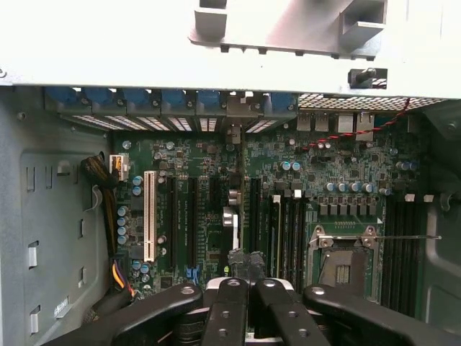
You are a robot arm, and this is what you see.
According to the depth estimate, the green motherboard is 291 mm from the camera.
